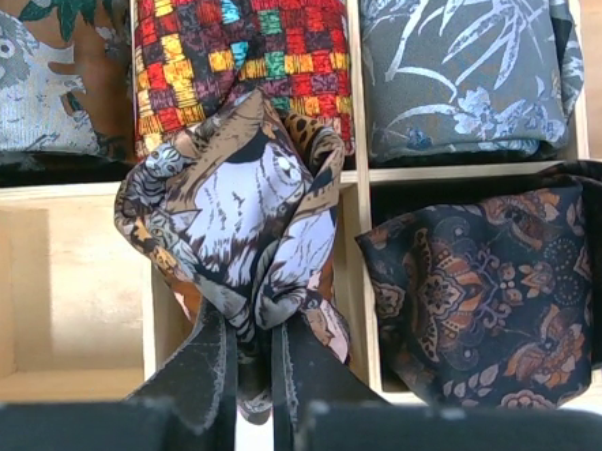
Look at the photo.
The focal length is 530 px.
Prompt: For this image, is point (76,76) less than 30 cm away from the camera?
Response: Yes

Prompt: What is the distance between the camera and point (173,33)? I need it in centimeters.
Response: 16 cm

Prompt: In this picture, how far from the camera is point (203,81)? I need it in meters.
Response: 0.16 m

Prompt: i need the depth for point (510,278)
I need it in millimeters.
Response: 164 mm

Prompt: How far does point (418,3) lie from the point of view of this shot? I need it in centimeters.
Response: 17 cm

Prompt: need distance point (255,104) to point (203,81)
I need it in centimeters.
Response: 4 cm

